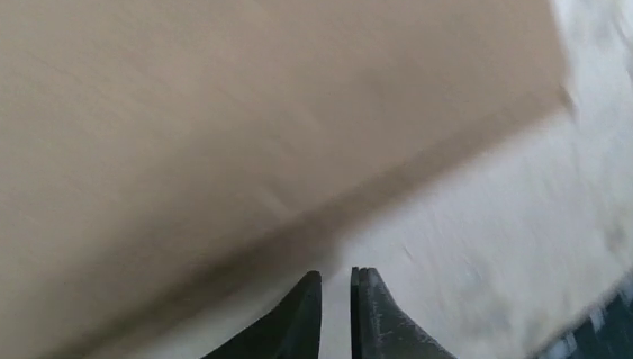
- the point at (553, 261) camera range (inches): 7.4
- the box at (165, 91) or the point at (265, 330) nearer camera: point at (265, 330)
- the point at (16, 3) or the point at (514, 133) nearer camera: point at (16, 3)
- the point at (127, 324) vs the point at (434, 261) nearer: point at (127, 324)
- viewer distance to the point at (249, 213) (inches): 5.9
